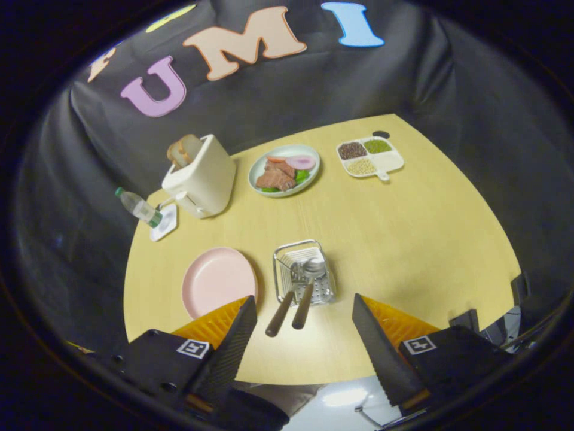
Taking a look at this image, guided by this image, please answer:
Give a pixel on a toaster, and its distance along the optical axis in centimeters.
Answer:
(201, 176), 42.8 centimeters

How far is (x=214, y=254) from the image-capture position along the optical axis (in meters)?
0.42

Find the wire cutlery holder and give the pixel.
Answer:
[304, 272]

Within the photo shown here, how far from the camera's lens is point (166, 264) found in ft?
1.59

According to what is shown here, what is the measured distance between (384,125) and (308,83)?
0.32 m

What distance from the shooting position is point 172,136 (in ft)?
2.18

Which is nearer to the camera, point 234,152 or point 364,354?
point 364,354

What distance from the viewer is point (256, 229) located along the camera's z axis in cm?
45.4

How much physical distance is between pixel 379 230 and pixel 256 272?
26.7 centimetres

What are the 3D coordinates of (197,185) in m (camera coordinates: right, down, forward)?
(-0.215, -0.082, 0.428)

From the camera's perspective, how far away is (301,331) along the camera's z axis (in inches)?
11.13

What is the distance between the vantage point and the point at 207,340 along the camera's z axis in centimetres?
7.7

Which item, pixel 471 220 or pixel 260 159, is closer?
pixel 471 220

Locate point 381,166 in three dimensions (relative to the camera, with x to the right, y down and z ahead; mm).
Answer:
(228, -140, 425)

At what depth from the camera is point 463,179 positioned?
13.35 inches

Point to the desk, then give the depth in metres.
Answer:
(398, 239), 0.325 metres

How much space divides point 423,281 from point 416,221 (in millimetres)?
141

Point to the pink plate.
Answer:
(217, 280)

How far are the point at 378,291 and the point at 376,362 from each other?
247mm

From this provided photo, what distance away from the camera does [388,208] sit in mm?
372

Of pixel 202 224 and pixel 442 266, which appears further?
pixel 202 224
